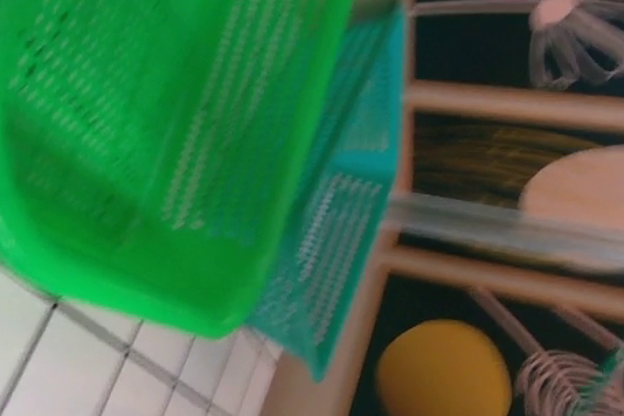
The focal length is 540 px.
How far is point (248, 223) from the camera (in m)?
0.373
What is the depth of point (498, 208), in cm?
82.7
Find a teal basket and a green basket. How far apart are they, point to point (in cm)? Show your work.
Teal basket: pixel (331, 230), depth ≈ 69.4 cm
Green basket: pixel (112, 84), depth ≈ 32.7 cm
Offset in the image plane ≈ 20.7 cm
Depth offset = 69.4 - 32.7 = 36.7 cm
Straight-line distance = √(offset in the image plane² + depth offset²) = √(20.7² + 36.7²) = 42.1 cm
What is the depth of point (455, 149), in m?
0.743
